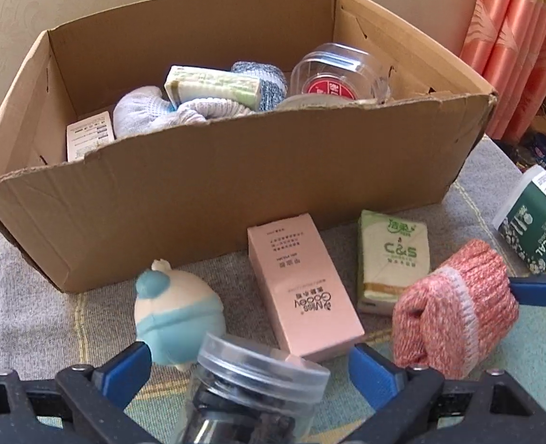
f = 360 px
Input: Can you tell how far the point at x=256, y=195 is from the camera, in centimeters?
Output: I'd estimate 18.1 cm.
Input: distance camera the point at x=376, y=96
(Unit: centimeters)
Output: It's 25.6 cm away.
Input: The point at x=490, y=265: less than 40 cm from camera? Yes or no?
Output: Yes
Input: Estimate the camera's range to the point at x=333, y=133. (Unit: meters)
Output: Around 0.162 m.
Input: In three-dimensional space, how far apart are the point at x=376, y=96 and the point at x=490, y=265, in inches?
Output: approx 6.1 in
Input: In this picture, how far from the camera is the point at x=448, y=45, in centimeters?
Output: The point at x=448, y=45 sits about 72.7 cm away.
